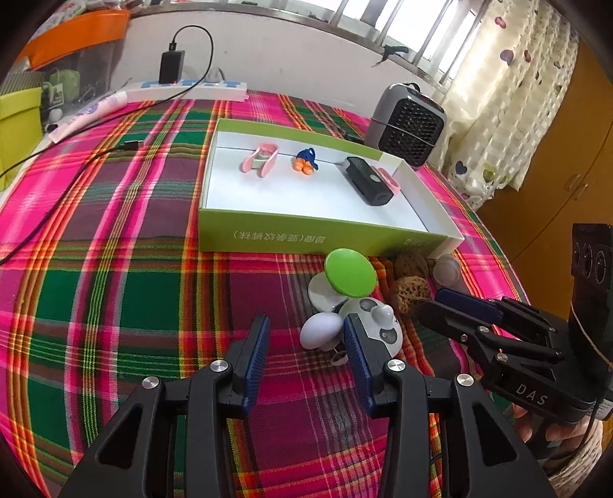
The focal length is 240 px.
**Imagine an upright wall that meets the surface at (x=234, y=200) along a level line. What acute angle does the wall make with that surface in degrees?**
89

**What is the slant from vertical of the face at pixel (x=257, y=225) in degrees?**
1

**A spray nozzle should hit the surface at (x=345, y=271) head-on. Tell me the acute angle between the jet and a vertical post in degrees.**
1

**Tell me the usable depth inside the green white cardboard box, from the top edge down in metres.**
0.036

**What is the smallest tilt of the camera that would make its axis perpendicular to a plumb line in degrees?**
46

